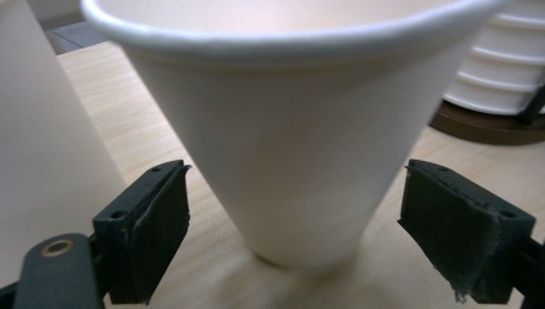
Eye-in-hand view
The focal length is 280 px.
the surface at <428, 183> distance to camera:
7 centimeters.
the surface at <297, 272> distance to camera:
12 centimeters.
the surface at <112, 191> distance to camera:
11 centimeters.
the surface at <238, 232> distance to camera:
13 centimeters.
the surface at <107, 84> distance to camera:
23 centimeters.
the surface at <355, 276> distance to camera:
11 centimeters.
